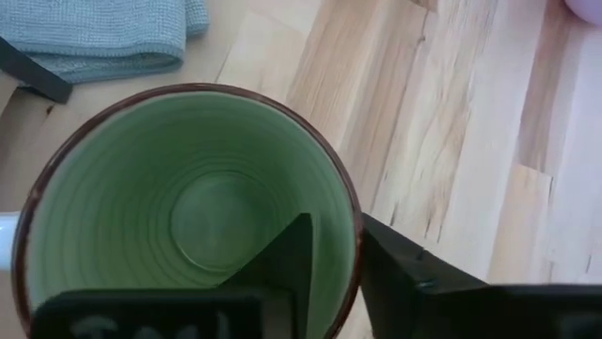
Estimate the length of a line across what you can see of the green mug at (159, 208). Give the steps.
Actual size ~ 8.4 cm
Edge pixels: (25, 206), (360, 212)
Apparent size = sqrt((360 - 25)**2 + (212 - 206)**2) = 335 px
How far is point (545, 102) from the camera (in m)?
0.243
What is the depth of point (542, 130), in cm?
23.9
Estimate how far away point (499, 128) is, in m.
0.231
